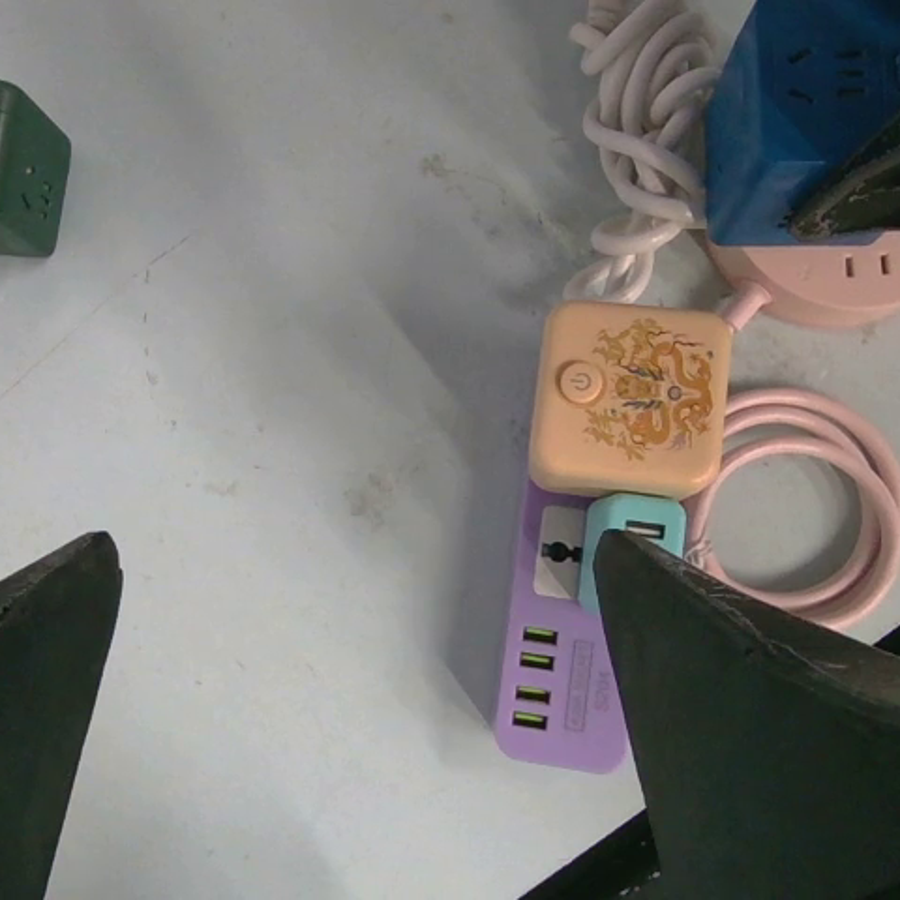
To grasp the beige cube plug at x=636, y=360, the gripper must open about 5.5 cm.
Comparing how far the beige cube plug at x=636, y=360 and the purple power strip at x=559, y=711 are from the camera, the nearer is the beige cube plug.
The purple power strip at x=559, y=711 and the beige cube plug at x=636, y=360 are 13.2 cm apart.
